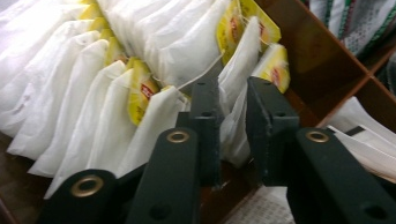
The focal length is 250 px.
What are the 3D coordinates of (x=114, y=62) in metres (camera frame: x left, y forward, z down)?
(0.036, 0.112, -0.022)

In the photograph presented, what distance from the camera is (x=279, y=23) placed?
0.388ft

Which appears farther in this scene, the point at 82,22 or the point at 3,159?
the point at 82,22

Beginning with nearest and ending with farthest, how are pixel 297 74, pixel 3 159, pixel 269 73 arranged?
pixel 3 159 → pixel 269 73 → pixel 297 74

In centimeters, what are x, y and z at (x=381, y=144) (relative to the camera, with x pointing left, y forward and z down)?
(-6.9, 8.9, 1.2)

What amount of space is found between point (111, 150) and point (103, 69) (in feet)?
0.108

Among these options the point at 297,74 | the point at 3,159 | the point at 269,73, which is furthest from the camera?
the point at 297,74

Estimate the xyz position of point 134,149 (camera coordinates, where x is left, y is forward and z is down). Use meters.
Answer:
(0.024, 0.098, 0.014)

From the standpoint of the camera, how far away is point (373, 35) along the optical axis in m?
0.117

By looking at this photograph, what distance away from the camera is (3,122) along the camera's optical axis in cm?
9.4

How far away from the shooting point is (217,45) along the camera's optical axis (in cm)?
11.7

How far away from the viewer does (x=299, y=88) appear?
0.437 feet

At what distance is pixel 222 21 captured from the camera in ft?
0.386

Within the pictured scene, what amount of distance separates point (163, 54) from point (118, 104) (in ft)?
0.090

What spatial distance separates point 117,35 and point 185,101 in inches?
1.65

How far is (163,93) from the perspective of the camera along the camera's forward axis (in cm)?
10.6

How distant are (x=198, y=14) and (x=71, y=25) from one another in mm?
53

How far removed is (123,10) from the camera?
10.6 centimetres

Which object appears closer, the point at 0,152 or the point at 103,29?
the point at 0,152

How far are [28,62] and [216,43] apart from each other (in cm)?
7.7

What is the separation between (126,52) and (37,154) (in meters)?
0.054

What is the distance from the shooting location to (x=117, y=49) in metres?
0.115

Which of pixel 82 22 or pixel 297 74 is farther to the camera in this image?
pixel 297 74
